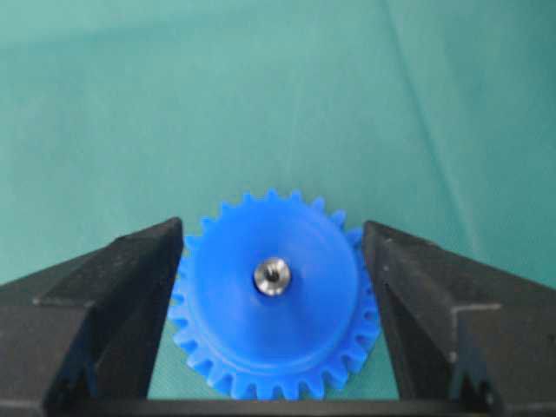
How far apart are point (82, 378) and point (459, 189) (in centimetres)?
19.7

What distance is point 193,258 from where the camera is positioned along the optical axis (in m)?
0.196

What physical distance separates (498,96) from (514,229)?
0.066 m

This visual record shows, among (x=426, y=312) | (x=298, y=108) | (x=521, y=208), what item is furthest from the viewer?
(x=298, y=108)

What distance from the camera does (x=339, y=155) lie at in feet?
0.840

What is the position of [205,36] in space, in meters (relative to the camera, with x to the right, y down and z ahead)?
(-0.035, -0.092, 0.286)

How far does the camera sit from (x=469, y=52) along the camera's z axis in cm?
27.2

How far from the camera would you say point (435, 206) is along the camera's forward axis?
24.4cm

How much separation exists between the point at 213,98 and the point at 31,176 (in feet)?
0.302

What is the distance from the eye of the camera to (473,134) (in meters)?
0.256

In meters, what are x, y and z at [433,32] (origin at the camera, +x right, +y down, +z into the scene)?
(0.078, -0.091, 0.278)

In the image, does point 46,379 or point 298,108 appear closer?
point 46,379

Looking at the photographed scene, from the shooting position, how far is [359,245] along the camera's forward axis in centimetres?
21.1

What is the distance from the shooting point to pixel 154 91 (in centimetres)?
27.5

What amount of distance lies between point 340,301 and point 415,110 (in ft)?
0.383

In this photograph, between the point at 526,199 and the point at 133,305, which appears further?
the point at 526,199

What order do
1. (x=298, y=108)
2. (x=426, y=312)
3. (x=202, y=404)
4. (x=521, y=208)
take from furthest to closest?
(x=298, y=108), (x=521, y=208), (x=426, y=312), (x=202, y=404)

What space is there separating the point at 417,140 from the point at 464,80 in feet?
0.132

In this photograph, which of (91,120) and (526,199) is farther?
(91,120)

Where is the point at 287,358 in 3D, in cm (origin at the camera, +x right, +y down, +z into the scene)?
(0.4, 4.5, 18.1)

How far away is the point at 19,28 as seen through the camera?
0.969 ft

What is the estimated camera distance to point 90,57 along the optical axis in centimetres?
28.5

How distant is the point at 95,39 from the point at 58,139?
0.059 metres
